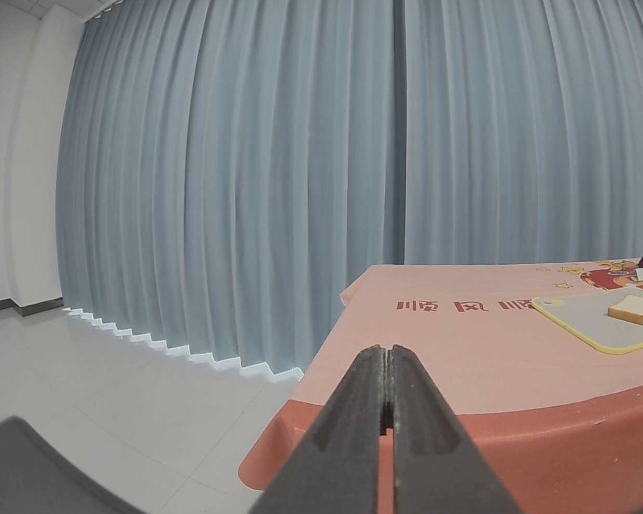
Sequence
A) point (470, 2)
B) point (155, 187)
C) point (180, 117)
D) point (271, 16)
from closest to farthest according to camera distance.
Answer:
point (470, 2) → point (271, 16) → point (180, 117) → point (155, 187)

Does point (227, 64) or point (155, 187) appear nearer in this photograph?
point (227, 64)

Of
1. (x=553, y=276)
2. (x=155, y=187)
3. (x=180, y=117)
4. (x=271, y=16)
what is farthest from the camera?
(x=155, y=187)

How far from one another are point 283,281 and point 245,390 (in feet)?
2.024

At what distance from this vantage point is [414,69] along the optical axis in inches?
38.92

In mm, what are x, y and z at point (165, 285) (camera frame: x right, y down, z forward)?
(-986, 201, 1648)

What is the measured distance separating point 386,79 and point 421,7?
47.7 cm

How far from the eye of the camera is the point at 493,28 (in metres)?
0.849

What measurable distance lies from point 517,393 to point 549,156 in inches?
50.00

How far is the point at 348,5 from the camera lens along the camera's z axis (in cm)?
102.1

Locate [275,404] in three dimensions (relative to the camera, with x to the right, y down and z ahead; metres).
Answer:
(-0.241, 0.719, 1.274)

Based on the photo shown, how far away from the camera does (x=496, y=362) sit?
0.754ft

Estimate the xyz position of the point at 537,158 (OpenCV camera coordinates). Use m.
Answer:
(0.967, -0.425, 0.908)

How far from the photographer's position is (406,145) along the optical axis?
3.468 feet

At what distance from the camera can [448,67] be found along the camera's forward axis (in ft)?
3.099

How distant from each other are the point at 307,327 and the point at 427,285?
96.6 centimetres

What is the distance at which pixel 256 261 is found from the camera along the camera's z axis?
1434mm

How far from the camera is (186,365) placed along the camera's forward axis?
1588 mm

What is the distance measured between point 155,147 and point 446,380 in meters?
1.893

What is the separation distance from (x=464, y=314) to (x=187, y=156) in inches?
63.29

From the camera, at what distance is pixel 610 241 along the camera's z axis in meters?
0.873

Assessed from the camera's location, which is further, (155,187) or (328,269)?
(155,187)
